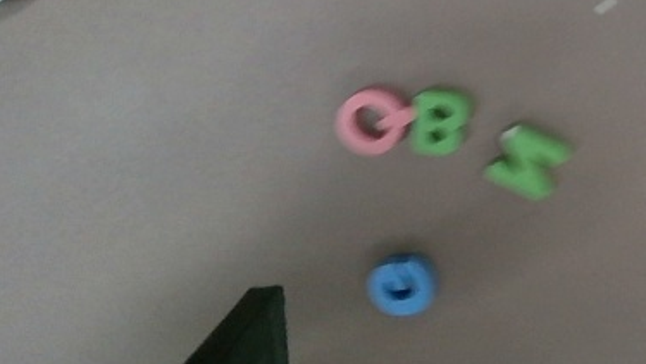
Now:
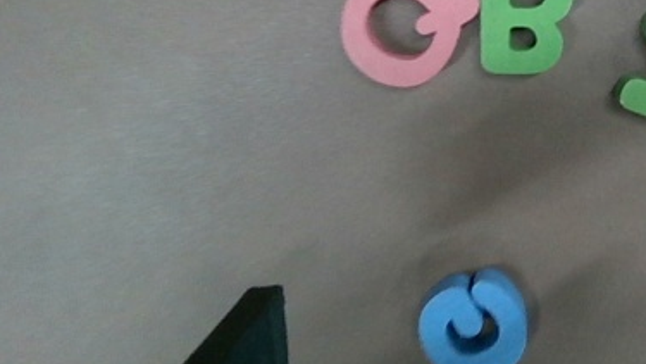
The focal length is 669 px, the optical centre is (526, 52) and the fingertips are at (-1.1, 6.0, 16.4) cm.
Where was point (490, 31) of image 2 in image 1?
[418, 131]
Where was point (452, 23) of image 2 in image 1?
[398, 124]
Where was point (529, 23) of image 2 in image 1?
[441, 128]
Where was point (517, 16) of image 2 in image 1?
[434, 124]
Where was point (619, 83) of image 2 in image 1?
[488, 164]
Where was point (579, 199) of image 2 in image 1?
[464, 222]
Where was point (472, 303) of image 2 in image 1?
[403, 273]
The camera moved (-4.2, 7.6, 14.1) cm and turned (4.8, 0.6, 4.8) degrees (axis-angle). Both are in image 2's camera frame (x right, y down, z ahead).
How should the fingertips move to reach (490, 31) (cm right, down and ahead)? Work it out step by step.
Same point in image 1: (418, 131)
Lens distortion: small
Without the rotation = (418, 131) rotated by (-4.8, -0.6, -4.8) degrees = (419, 198)
Parallax in y = 198 − 31 = 167 px
Pixels from centre = 198 − 52 = 146 px
Depth = (focal length × move down − pixels from centre × move ahead) / parallax = (669 × 7.6 − 146 × 14.1) / 167 = (5084.4 − 2058.6) / 167 = 3025.8 / 167 = 18.1 cm
Right of the camera = (x − centre x) × depth / focal length = (490 − 526) × 18.1 / 669 = -1.0 cm
Down from the camera = (y − centre y) × depth / focal length = (31 − 52) × 18.1 / 669 = -0.6 cm
Offset = (right, down, depth) − fingertips = (-1.0, -0.6, 18.1) − (-1.1, 6.0, 16.4) = (0.1, -6.6, 1.7) cm
If I closed now, would that point be between the fingertips? no
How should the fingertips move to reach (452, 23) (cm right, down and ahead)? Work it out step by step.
Same point in image 1: (398, 124)
Lens distortion: small
Without the rotation = (398, 124) rotated by (-4.8, -0.6, -4.8) degrees = (398, 192)
Parallax in y = 192 − 23 = 169 px
Pixels from centre = 192 − 52 = 140 px
Depth = (focal length × move down − pixels from centre × move ahead) / parallax = (669 × 7.6 − 140 × 14.1) / 169 = (5084.4 − 1974) / 169 = 3110.4 / 169 = 18.4 cm
Right of the camera = (x − centre x) × depth / focal length = (452 − 526) × 18.4 / 669 = -2.0 cm
Down from the camera = (y − centre y) × depth / focal length = (23 − 52) × 18.4 / 669 = -0.8 cm
Offset = (right, down, depth) − fingertips = (-2.0, -0.8, 18.4) − (-1.1, 6.0, 16.4) = (-0.9, -6.8, 2.0) cm
If I closed now, would that point be between the fingertips? no
